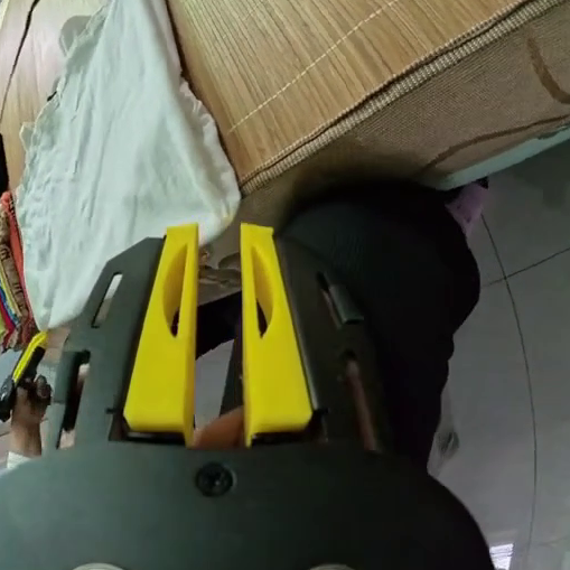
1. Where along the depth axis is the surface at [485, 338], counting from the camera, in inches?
28.5
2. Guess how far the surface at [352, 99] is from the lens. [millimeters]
148
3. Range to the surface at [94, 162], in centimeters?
30.6
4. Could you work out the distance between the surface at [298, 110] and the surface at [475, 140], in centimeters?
12.4
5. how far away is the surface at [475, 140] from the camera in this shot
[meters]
0.179
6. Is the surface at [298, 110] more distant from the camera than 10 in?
Nope.
